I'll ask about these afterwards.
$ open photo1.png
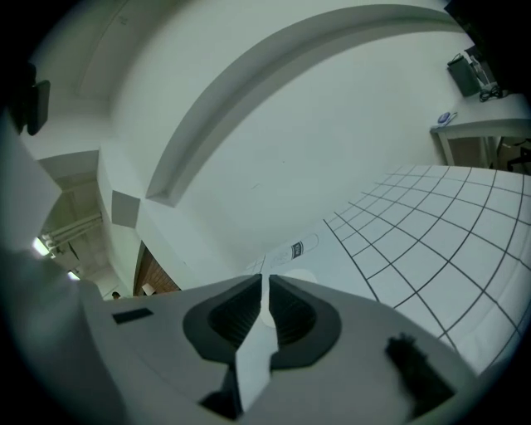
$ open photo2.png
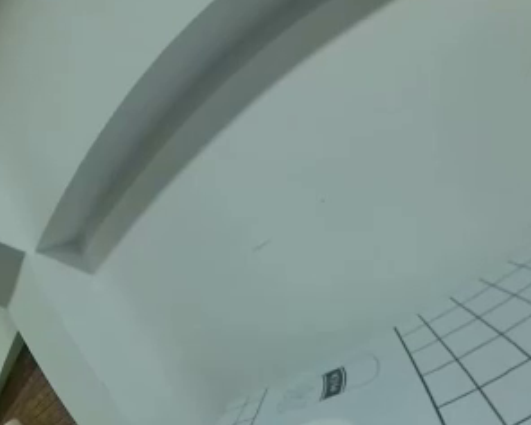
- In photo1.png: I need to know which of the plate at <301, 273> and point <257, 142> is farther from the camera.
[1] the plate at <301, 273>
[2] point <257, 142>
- 2
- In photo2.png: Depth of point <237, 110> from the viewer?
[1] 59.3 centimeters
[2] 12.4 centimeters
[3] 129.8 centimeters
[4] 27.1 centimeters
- 1
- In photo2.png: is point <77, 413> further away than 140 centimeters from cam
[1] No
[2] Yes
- 1
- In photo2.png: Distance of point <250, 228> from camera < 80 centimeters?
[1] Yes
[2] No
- 1
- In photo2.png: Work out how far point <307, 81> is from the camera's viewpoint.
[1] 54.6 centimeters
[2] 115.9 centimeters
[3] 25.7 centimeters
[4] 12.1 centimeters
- 1
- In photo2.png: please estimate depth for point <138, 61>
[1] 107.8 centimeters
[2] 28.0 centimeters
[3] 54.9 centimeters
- 3
